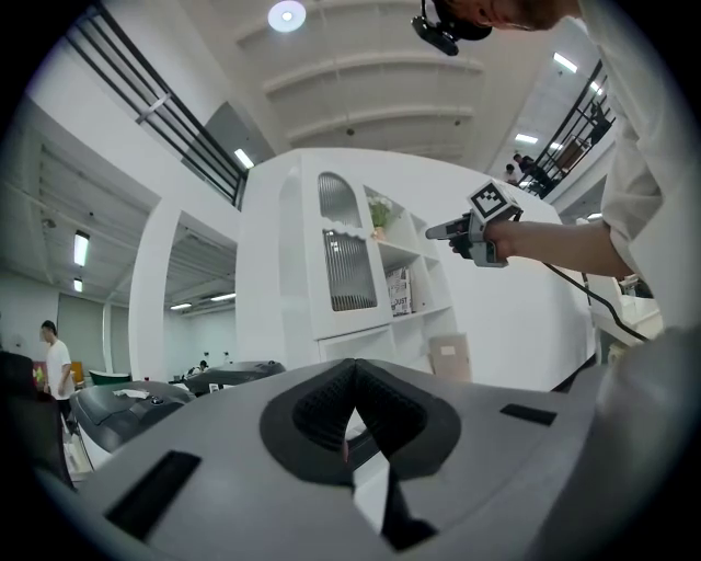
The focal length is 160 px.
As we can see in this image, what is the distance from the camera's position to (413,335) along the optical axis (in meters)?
1.171

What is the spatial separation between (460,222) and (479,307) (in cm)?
103.7

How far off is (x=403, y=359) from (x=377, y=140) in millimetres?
5791

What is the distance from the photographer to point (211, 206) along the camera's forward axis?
136.4 cm

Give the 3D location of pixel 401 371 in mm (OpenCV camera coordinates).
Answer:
(29, 57, 90)

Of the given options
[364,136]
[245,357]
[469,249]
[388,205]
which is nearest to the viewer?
[469,249]

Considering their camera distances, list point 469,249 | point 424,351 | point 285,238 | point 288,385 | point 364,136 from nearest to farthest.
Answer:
1. point 288,385
2. point 469,249
3. point 285,238
4. point 424,351
5. point 364,136

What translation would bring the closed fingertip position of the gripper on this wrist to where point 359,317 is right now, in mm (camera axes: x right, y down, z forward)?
(11, 61, 355)

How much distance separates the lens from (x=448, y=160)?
4.986m

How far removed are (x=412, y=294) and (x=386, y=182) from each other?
49.02 inches

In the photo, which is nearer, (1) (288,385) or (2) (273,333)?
(1) (288,385)

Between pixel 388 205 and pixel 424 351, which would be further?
pixel 424 351

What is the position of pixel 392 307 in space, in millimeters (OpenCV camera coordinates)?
(209, 160, 853)

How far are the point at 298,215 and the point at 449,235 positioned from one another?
0.413 m

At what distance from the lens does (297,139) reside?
3889 millimetres

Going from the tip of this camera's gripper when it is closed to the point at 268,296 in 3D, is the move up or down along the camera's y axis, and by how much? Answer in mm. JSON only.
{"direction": "down", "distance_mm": 128}

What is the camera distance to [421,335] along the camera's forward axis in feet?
3.815

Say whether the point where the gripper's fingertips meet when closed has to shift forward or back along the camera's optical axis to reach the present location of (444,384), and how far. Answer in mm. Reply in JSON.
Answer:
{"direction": "back", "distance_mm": 39}

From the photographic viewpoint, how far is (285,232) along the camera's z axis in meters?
0.561

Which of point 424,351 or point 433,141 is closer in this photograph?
point 424,351

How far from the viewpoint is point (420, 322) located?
1185 mm

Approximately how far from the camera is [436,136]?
4.089 meters

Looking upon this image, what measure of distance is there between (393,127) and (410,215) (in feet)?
16.574

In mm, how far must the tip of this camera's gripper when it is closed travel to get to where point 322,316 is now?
297

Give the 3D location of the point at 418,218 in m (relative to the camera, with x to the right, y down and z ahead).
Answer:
(0.460, -0.410, 1.076)

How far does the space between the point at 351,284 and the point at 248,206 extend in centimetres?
215.1

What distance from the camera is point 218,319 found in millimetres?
4619
